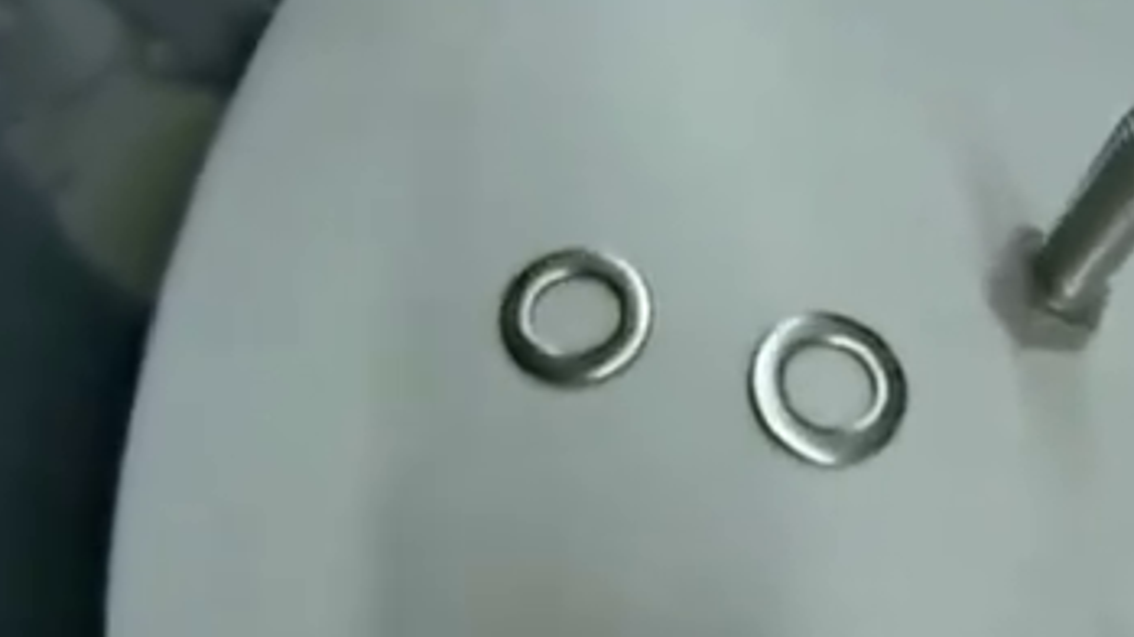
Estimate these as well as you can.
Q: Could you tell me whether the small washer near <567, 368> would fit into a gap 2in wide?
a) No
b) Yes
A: b
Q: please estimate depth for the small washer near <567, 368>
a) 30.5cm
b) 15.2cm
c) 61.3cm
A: b
